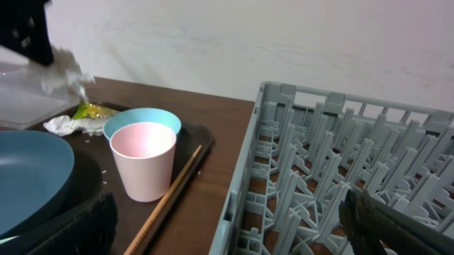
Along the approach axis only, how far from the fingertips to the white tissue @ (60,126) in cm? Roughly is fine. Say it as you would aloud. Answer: twenty-nine centimetres
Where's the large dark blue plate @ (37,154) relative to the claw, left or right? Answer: left
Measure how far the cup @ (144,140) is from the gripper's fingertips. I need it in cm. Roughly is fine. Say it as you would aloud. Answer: twenty-three centimetres
